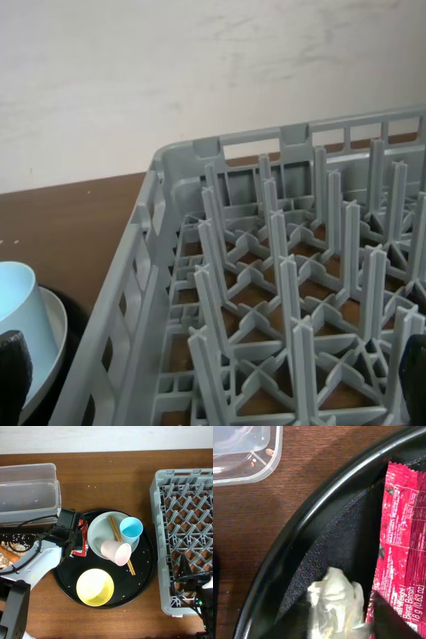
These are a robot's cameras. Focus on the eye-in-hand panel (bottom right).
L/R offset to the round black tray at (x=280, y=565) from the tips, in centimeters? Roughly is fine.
It's 4 cm left.
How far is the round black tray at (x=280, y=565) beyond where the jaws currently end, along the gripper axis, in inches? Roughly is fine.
Roughly 1 in ahead of the tips.
